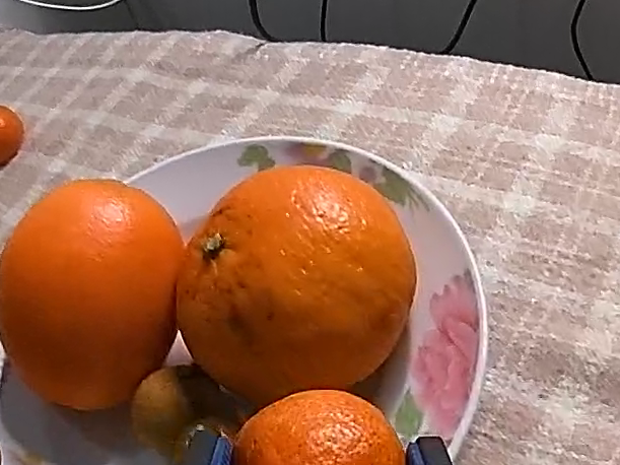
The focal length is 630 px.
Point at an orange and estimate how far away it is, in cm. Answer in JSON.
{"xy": [83, 301], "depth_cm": 17.3}
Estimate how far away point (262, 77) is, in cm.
32.3
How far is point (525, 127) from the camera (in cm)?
25.5
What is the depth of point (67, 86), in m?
0.38
